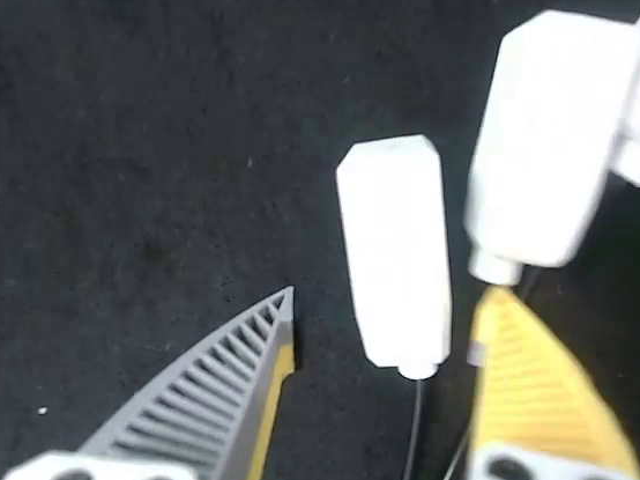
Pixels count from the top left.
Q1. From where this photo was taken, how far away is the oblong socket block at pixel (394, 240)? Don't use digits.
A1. one hundred thirteen millimetres

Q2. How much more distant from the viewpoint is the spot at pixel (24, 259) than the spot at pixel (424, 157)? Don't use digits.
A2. fifty-two millimetres

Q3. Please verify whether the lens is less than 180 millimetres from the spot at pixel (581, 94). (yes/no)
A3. yes

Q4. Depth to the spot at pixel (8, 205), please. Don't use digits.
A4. one hundred fifty-four millimetres

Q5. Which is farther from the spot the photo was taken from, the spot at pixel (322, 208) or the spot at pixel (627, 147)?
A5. the spot at pixel (322, 208)

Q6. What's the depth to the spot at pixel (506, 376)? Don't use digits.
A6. one hundred millimetres

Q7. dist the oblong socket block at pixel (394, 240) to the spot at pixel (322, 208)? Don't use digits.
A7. thirty-three millimetres

